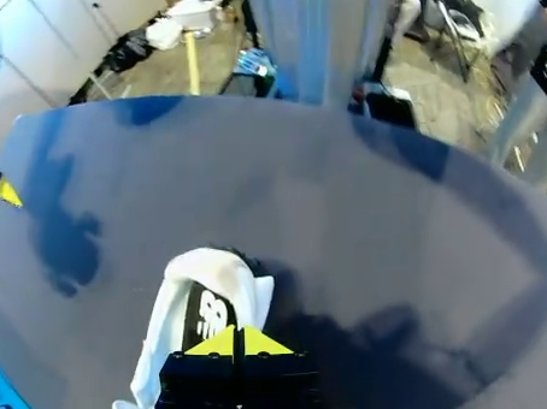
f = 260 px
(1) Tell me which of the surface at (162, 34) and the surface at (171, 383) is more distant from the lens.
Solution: surface at (162, 34)
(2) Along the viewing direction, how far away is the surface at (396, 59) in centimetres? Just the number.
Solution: 149.7
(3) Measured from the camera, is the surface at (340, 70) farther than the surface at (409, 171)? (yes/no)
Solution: Yes.
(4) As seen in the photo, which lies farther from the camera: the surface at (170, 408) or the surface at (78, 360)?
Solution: surface at (78, 360)
